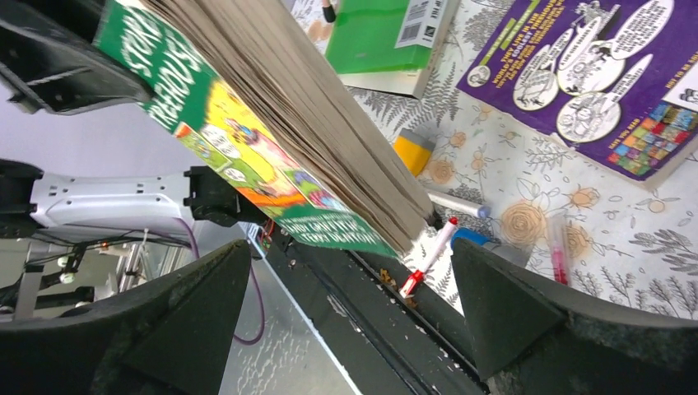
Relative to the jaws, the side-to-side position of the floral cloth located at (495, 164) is 14 centimetres right.
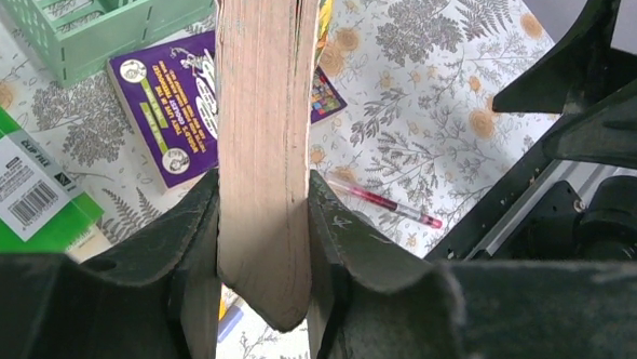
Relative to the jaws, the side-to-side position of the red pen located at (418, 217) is 16 centimetres right.
